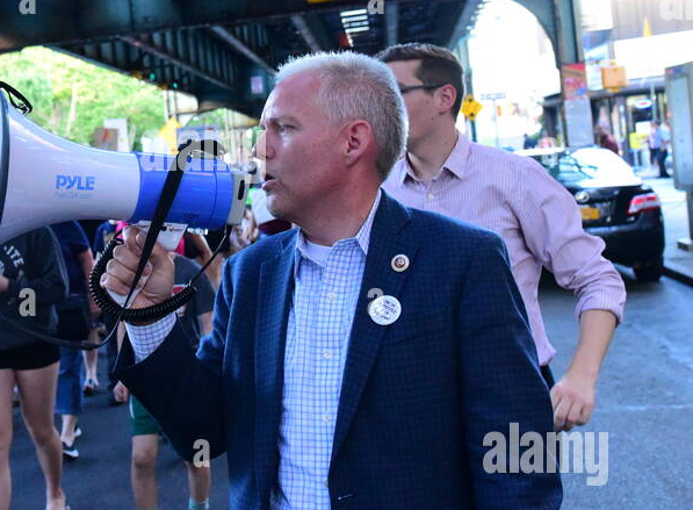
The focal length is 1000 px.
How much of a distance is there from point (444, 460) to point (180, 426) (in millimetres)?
544

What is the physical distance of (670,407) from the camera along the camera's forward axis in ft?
22.9

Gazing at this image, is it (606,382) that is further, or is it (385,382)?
(606,382)

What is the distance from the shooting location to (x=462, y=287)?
188 centimetres

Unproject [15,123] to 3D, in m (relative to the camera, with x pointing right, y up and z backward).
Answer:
(-0.66, 0.26, -1.92)

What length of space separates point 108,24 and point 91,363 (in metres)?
7.24

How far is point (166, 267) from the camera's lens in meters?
1.98

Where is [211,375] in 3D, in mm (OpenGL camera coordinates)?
(-287, -256, -2115)

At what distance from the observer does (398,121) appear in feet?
6.72

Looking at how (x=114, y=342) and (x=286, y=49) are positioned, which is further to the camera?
(x=286, y=49)

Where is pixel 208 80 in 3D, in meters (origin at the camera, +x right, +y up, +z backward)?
(-4.08, 5.15, -29.05)

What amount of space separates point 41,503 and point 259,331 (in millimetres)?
4215

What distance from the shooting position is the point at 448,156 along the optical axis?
3.26 m

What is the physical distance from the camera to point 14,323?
1.77 meters

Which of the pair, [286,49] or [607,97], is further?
[607,97]

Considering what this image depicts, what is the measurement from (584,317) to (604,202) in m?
9.33

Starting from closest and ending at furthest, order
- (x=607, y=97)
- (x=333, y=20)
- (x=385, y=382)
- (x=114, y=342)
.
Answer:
(x=385, y=382) < (x=114, y=342) < (x=333, y=20) < (x=607, y=97)

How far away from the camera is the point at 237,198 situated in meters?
2.08

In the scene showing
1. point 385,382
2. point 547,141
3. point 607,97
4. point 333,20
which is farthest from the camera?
point 607,97

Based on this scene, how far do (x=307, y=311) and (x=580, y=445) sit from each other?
455 cm

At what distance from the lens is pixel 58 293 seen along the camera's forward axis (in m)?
4.97

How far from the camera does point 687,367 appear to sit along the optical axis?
26.5 feet

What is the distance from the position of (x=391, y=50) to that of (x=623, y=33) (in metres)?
47.5
